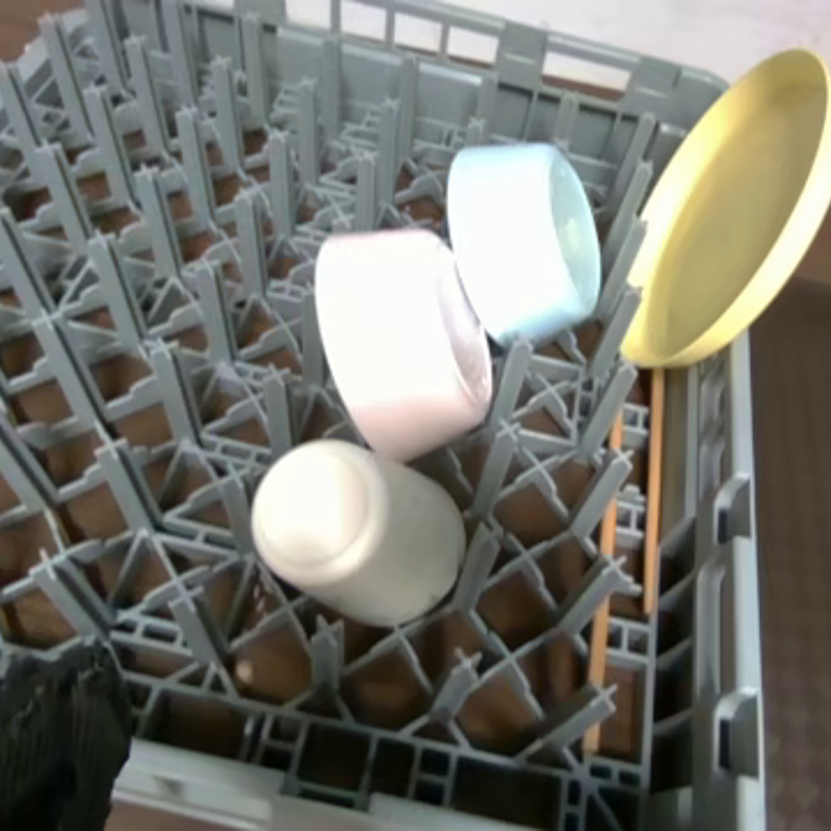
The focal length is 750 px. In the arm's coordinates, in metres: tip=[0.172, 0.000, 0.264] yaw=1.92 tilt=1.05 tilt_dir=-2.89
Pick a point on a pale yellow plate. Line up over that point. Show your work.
Pale yellow plate: pixel (742, 192)
Spot straight below the gripper: below the picture
Gap right in the picture ~ 0.182 m
Gap up in the picture ~ 0.323 m
Picture right, in the arm's axes = (cos(yaw), sin(yaw)) = (cos(1.92), sin(1.92)) = (-0.342, 0.940)
Picture up, in the arm's axes = (-sin(yaw), cos(yaw)) = (-0.940, -0.342)
Move = gap right * picture right + gap up * picture up = 0.182 * (-0.342, 0.940) + 0.323 * (-0.940, -0.342) = (-0.366, 0.061) m
Target = tip + move = (0.172, 0.000) + (-0.366, 0.061) = (-0.194, 0.061) m
Distance to move = sqrt((-0.366)**2 + 0.061**2) = 0.371 m
Lined up to begin with (within 0.02 m)? 0.371 >= 0.02, so no
